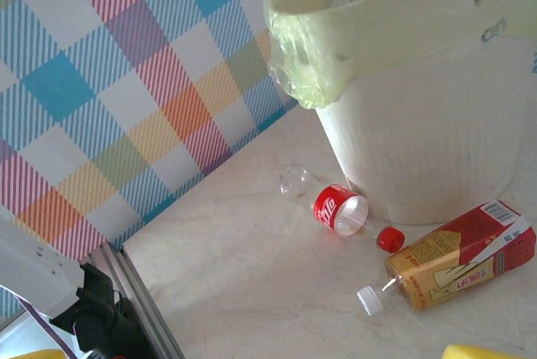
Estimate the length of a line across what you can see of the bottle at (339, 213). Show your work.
Physical span ≈ 5.8 cm
Edge pixels: (331, 229), (352, 191)
Apparent span = √((352 - 331)² + (229 - 191)²) = 43 px
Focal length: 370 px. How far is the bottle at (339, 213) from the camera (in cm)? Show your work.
Depth = focal length · physical span / apparent span = 370 · 5.8 / 43 = 49.9 cm
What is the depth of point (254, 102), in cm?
86.7
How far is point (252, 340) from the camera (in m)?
0.483
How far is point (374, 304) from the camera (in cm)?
40.3
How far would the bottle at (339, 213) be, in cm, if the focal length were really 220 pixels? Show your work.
Depth = focal length · physical span / apparent span = 220 · 5.8 / 43 = 29.7 cm
